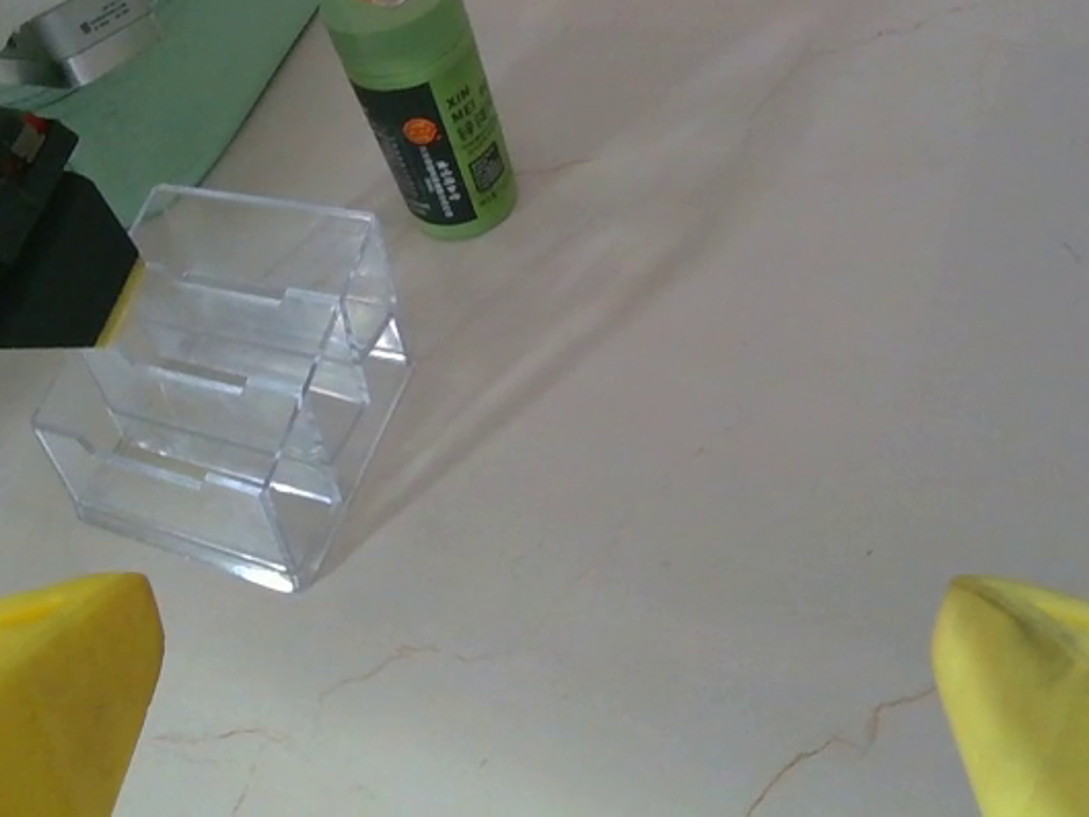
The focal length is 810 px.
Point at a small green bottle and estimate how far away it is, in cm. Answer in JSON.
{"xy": [396, 13], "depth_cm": 27.4}
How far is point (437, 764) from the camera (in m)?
0.23
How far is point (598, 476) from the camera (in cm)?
27.7
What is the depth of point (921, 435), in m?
0.26
